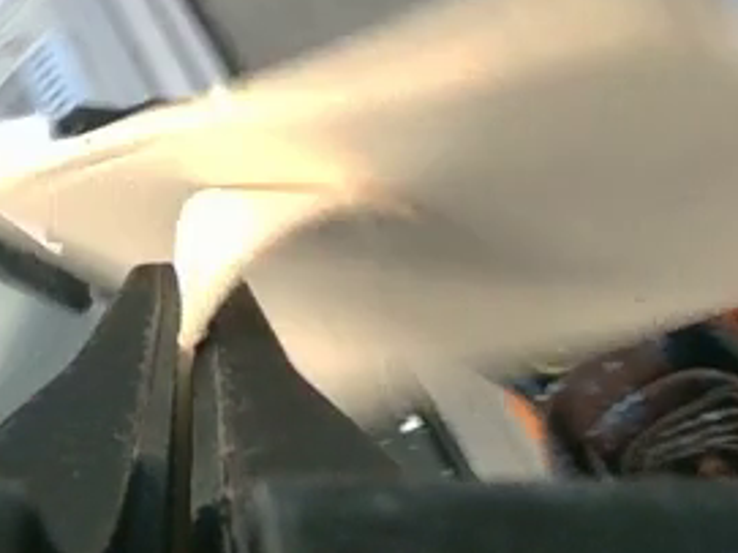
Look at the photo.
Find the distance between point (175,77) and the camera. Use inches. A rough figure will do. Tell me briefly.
The camera sees point (175,77) at a depth of 28in.

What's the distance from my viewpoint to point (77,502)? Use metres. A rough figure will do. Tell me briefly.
Point (77,502) appears at a camera distance of 0.08m.

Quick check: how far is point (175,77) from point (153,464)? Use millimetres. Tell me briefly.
The direct distance between point (175,77) and point (153,464) works out to 645mm.

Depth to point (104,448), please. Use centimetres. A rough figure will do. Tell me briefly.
Along the camera's viewing axis, point (104,448) is 9cm out.

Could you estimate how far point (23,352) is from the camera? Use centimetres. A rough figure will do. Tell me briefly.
From the viewpoint of this photo, point (23,352) is 73cm away.

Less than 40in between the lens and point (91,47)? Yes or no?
yes

